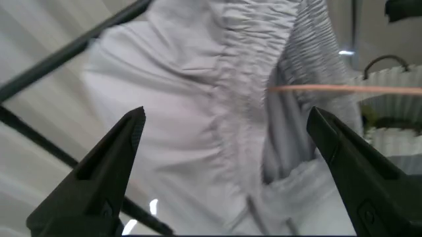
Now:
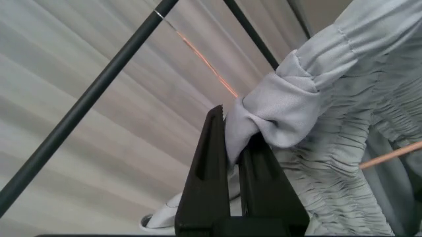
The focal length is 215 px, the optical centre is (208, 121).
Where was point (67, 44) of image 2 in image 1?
out of view
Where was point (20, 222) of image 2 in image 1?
[31, 103]
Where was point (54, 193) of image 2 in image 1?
[65, 91]
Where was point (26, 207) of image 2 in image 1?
[40, 92]
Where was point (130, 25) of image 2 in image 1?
out of view
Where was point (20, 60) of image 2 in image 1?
out of view
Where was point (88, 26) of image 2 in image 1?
out of view
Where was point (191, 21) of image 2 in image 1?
out of view
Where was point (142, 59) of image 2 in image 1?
out of view
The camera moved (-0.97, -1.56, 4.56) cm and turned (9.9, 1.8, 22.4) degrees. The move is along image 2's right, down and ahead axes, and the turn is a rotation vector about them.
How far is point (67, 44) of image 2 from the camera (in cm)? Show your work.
Match in image 1: out of view, so can't triangulate
Estimated depth ~ 82.6 cm
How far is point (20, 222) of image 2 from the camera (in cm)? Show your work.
Match in image 1: (31, 103)
Lens distortion: small
Without the rotation = (31, 103) rotated by (-9.9, -1.8, -22.4) degrees = (28, 214)
Parallax in x = 28 - 20 = 8 px, too small to triangulate
Estimated depth ~ 83.7 cm
